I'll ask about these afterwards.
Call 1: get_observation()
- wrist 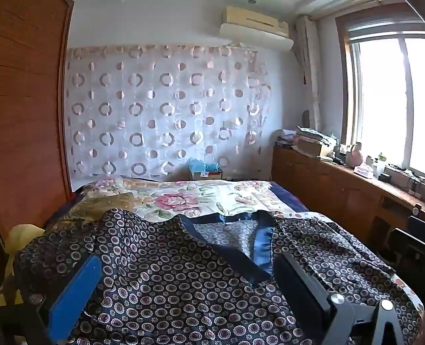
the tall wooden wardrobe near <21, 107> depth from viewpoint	58.1 cm
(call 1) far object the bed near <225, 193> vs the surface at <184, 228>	The bed near <225, 193>
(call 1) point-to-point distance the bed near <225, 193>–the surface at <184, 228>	96.3 cm
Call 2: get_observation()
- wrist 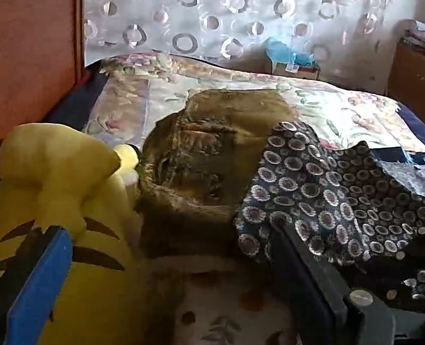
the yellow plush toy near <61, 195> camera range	36.5 cm
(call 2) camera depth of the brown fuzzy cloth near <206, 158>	31.9 cm
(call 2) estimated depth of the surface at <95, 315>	29.4 cm
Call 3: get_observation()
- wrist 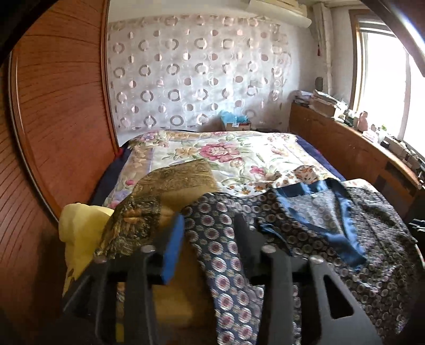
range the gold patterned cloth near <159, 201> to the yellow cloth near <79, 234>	22.4 cm
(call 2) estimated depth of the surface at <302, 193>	25.8 cm
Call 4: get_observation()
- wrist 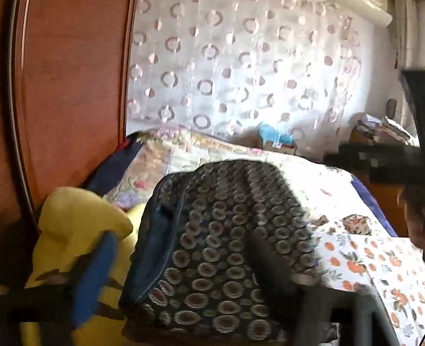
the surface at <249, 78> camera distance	183.6 cm
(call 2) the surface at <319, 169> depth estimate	28.0 cm
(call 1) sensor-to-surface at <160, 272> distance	30.5 cm
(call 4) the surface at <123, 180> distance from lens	72.2 cm
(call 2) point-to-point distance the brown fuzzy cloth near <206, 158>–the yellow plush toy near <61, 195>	18.4 cm
